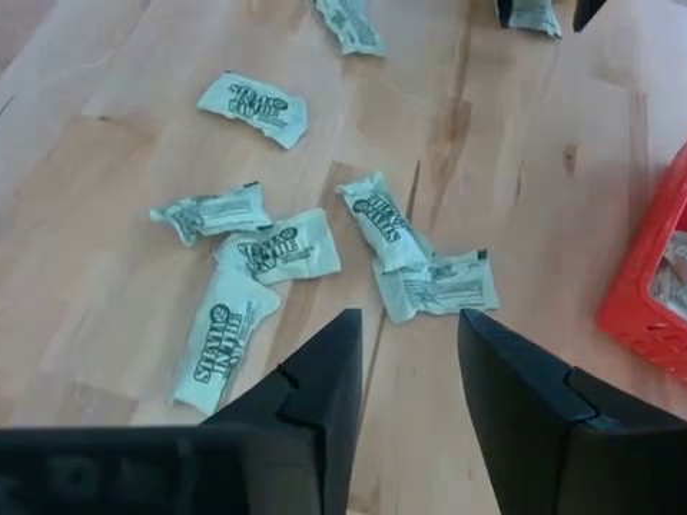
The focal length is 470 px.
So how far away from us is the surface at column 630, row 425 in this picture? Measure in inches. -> Approximately 2 in.
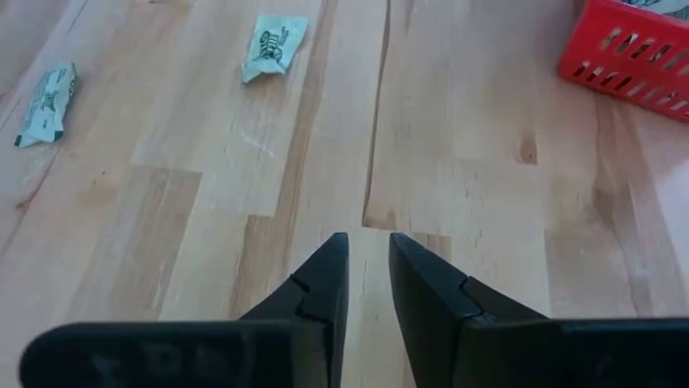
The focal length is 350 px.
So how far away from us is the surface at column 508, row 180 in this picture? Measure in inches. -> Approximately 7 in.
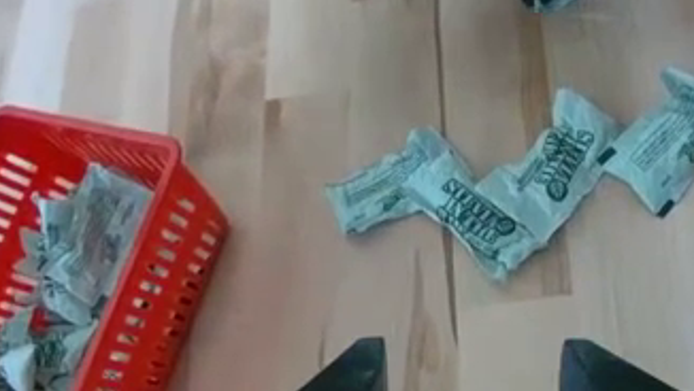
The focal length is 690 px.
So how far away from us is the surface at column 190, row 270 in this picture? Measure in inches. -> Approximately 11 in.
